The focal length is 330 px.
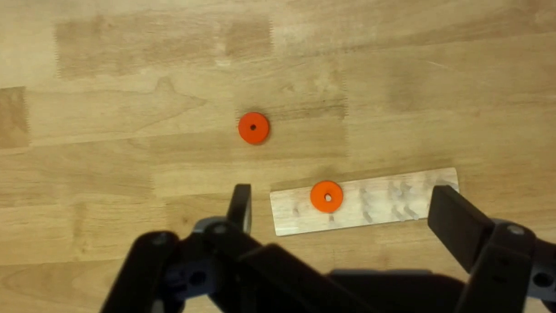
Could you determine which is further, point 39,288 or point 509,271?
point 39,288

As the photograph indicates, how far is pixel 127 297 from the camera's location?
8.3cm

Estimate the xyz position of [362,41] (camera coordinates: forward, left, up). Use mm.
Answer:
(389, -98, 133)

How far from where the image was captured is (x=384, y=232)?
402 mm

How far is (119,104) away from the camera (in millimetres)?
418

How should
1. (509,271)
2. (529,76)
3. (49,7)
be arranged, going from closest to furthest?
(509,271)
(529,76)
(49,7)

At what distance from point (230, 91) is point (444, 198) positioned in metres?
0.306

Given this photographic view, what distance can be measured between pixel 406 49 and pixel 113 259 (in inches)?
17.51

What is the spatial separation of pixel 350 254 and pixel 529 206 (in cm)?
21.1

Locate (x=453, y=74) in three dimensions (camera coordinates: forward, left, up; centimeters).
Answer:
(38.3, -20.0, 9.4)

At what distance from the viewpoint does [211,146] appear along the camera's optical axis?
41.2 cm

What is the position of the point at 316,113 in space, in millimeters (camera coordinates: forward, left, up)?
(399, -46, 51)

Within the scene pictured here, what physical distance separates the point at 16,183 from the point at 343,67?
443mm

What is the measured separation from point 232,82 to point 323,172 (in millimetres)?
155

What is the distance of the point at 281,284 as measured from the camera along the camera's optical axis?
0.082 metres

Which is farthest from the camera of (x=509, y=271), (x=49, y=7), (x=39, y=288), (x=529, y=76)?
(x=39, y=288)

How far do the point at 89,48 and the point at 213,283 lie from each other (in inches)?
16.10

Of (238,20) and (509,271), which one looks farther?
(238,20)

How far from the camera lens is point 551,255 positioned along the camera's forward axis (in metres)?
0.111

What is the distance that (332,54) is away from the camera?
39.3 centimetres

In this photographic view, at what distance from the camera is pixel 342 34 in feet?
1.281

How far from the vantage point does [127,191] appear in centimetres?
42.6

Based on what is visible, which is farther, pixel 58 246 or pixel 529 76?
pixel 58 246
